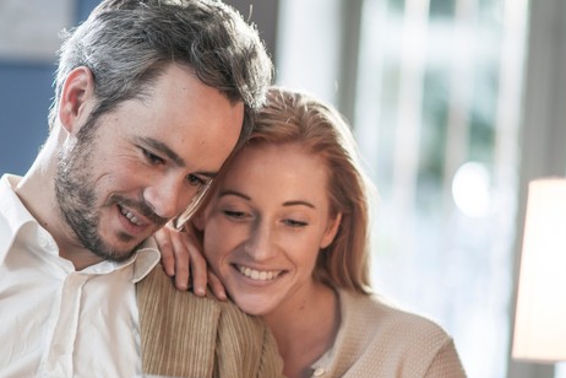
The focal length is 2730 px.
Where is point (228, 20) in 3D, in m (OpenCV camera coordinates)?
(-0.08, -0.25, 4.10)

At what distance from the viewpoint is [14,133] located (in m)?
8.83

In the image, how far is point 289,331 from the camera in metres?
4.55

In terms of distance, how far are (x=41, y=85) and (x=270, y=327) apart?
14.2 feet

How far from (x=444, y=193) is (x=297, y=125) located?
5.26 m

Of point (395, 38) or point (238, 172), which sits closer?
point (238, 172)

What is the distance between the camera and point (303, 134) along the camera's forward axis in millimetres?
4461

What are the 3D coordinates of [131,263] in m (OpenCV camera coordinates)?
(-0.23, 0.11, 4.16)

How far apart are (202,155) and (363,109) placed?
5.85 meters

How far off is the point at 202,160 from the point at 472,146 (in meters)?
5.76

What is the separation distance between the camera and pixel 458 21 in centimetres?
972

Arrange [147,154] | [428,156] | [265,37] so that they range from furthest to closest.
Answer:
[428,156], [265,37], [147,154]

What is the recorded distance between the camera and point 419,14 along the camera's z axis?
32.1ft

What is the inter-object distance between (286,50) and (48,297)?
14.6 ft

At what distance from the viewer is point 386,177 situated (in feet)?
32.0

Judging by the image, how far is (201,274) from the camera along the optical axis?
4.22m

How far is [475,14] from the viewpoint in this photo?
9686 millimetres

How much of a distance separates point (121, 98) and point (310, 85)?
489 centimetres

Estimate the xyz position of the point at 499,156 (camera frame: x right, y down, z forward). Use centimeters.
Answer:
(76, -11, 960)

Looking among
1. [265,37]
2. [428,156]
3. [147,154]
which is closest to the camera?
[147,154]

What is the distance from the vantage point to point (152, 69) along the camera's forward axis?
395cm

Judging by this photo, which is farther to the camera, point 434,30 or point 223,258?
point 434,30
